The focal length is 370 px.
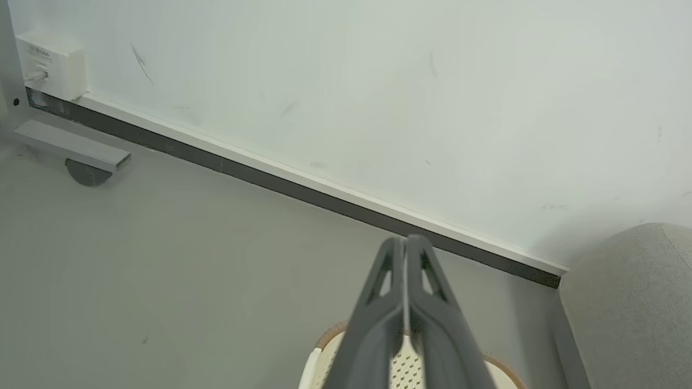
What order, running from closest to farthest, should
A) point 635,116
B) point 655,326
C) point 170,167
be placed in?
point 655,326, point 635,116, point 170,167

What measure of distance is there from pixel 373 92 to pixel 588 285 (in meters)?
0.490

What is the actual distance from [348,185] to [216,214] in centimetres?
24.4

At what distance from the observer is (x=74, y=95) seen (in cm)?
67.5

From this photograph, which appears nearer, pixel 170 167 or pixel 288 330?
pixel 288 330

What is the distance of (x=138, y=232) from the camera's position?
606mm

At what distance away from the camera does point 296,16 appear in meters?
0.558

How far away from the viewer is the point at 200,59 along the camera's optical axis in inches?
24.63

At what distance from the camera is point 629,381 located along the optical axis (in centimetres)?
45.0

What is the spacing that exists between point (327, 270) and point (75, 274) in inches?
13.89

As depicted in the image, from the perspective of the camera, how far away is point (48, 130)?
603 mm

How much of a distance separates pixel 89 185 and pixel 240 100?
27.6 centimetres

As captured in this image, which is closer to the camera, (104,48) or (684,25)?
(684,25)

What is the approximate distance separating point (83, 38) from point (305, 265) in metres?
0.518

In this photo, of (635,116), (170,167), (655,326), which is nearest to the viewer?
(655,326)

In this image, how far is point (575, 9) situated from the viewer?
18.93 inches

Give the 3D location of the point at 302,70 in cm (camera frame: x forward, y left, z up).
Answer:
(60.8, 7.1, 20.1)

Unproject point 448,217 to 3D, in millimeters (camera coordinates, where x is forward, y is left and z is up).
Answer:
(748, -211, -48)

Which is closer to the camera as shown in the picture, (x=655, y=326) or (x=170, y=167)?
(x=655, y=326)

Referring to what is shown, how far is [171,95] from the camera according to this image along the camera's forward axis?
676 millimetres

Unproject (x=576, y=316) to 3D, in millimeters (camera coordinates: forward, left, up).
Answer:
(584, -391, -210)

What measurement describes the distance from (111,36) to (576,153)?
0.807 meters

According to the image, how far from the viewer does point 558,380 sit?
2.004 feet
